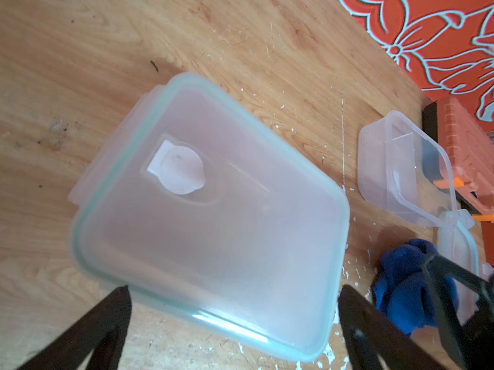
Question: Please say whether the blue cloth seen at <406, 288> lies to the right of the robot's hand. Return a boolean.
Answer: true

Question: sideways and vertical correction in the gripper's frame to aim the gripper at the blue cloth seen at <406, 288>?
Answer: 23.3 centimetres to the right, 15.9 centimetres down

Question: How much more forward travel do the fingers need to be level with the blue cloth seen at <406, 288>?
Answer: 12.2 centimetres

